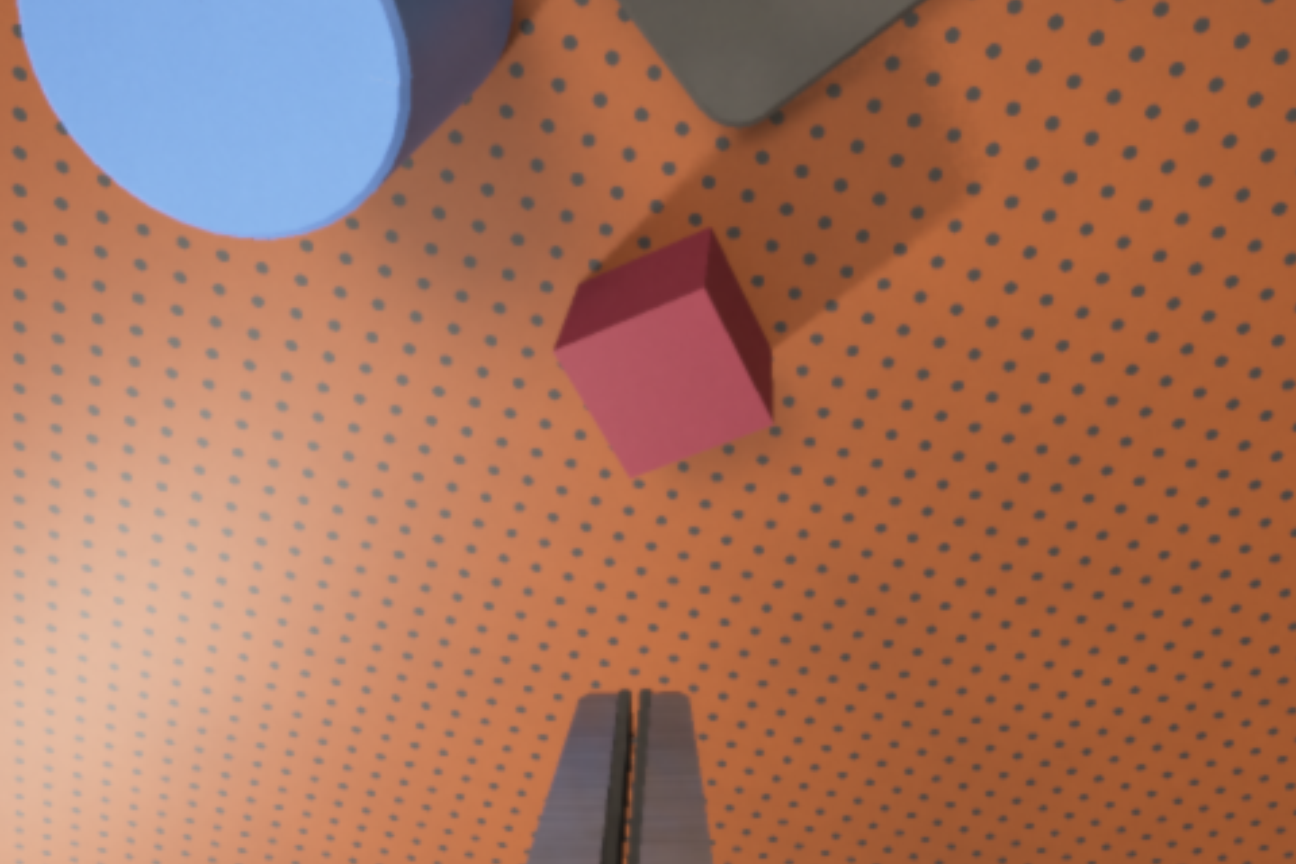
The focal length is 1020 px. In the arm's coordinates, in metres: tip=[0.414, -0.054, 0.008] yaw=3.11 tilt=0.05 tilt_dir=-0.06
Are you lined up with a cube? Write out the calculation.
Cube: at (668, 355)
Spot straight below the gripper: (682, 369)
Gap right in the picture ≈ -0.003 m
Gap up in the picture ≈ 0.004 m
Picture right, in the arm's axes = (cos(yaw), sin(yaw)) = (cos(3.11), sin(3.11)) = (-1.000, 0.032)
Picture up, in the arm's axes = (-sin(yaw), cos(yaw)) = (-0.032, -1.000)
Move = gap right × picture right + gap up × picture up = -0.003 × (-1.000, 0.032) + 0.004 × (-0.032, -1.000) = (0.003, -0.004) m
Target = tip + move = (0.414, -0.054) + (0.003, -0.004) = (0.417, -0.058) m
Distance to move = √(0.003² + (-0.004)²) = 0.005 m
Lined up (within 0.02 m)? 0.005 < 0.02, so yes
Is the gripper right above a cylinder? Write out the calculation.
Cylinder: at (260, 17)
Spot straight below the gripper: (682, 369)
Gap right in the picture ≈ -0.056 m
Gap up in the picture ≈ 0.077 m
Picture right, in the arm's axes = (cos(yaw), sin(yaw)) = (cos(3.11), sin(3.11)) = (-1.000, 0.032)
Picture up, in the arm's axes = (-sin(yaw), cos(yaw)) = (-0.032, -1.000)
Move = gap right × picture right + gap up × picture up = -0.056 × (-1.000, 0.032) + 0.077 × (-0.032, -1.000) = (0.054, -0.079) m
Target = tip + move = (0.414, -0.054) + (0.054, -0.079) = (0.468, -0.133) m
Distance to move = √(0.054² + (-0.079)²) = 0.096 m
Lined up (within 0.02 m)? 0.096 ≥ 0.02, so no
